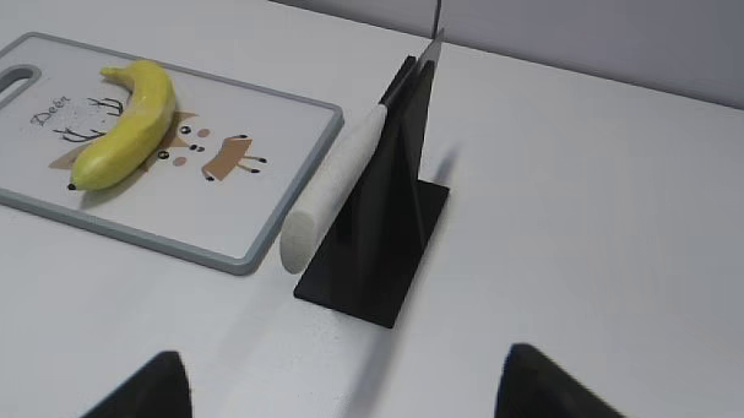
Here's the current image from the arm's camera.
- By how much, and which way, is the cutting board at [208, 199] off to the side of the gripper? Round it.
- Should be 11 cm left.
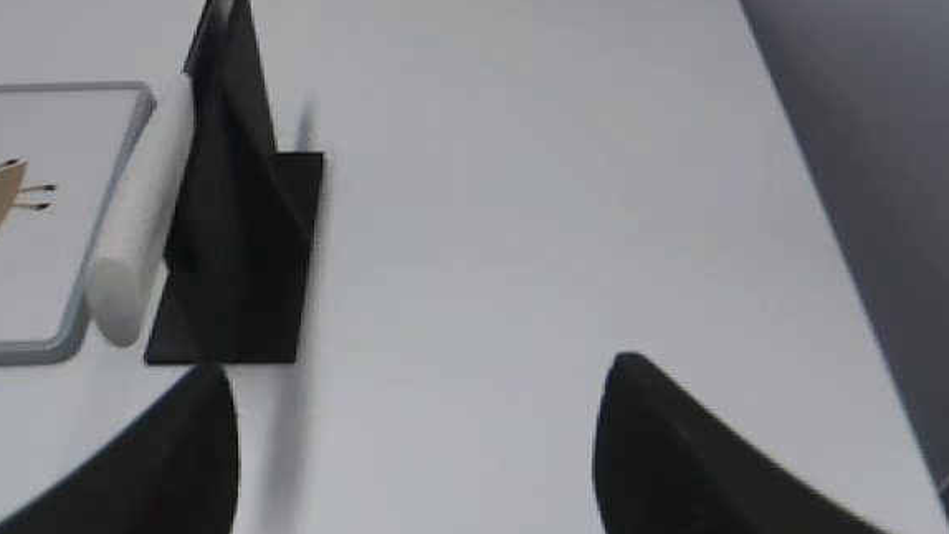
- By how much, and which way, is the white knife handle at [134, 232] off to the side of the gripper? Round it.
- Should be 10 cm left.
